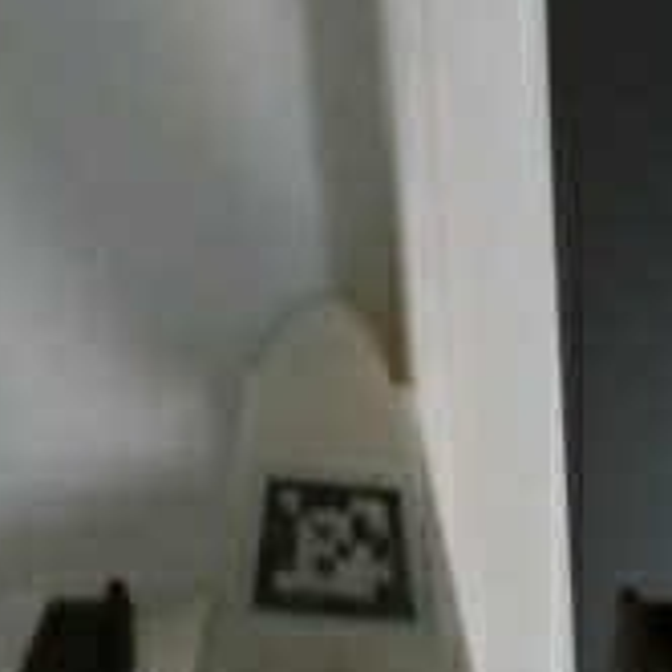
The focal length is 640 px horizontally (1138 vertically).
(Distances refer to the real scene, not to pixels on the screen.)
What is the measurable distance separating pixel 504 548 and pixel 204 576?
0.072 metres

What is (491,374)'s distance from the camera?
12.1 cm

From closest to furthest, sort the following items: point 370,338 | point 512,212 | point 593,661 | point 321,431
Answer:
point 321,431
point 512,212
point 370,338
point 593,661

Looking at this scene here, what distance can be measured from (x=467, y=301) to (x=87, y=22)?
3.34 inches

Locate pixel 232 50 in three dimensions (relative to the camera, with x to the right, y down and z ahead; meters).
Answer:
(-0.022, -0.034, 0.135)

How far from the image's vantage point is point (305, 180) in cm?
14.1

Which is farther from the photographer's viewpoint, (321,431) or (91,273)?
(91,273)

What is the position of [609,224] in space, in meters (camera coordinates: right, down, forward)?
(0.063, -0.014, 0.147)

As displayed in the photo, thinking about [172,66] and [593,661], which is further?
[593,661]

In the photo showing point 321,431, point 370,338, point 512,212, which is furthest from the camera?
point 370,338

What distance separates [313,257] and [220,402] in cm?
2.9

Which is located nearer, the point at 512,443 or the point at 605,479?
the point at 512,443

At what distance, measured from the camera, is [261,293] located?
14.5 cm

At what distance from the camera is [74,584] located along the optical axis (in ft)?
0.509

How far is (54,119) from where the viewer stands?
13.6cm

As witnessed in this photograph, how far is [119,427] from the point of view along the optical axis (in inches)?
5.86

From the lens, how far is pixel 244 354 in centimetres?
14.7

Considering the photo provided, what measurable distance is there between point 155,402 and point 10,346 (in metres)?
0.033

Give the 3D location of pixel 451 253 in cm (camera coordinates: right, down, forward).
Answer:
(2.1, -0.9, 11.7)

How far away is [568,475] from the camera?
157 millimetres

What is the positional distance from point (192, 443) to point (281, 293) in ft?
0.097

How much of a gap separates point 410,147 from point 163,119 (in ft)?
0.186

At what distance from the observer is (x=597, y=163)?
0.145m
